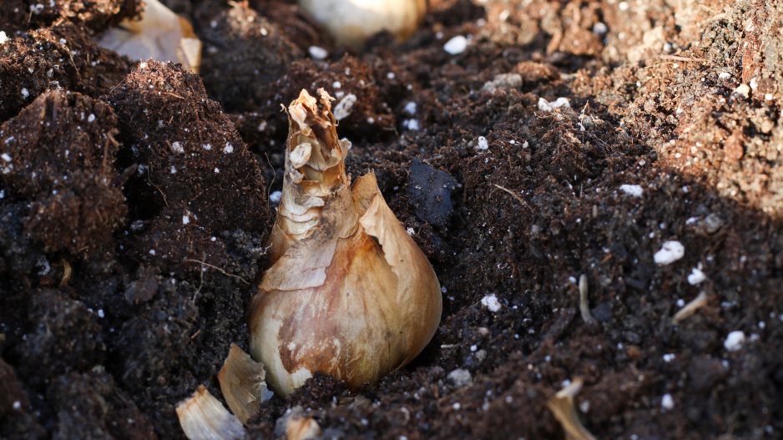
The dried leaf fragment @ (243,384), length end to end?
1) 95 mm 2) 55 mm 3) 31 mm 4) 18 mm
4

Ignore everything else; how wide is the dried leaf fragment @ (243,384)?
11 mm

